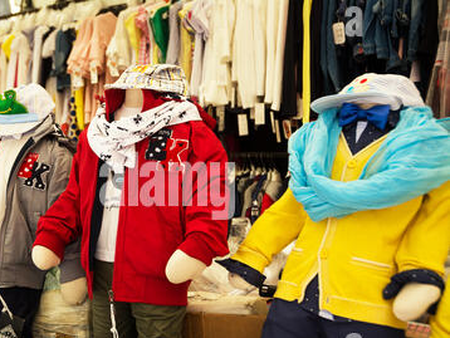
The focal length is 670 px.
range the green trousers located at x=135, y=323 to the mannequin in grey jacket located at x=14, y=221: 1.2 ft
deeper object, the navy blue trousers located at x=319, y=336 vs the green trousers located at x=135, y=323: The green trousers
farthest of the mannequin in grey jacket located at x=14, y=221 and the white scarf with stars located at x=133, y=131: The mannequin in grey jacket
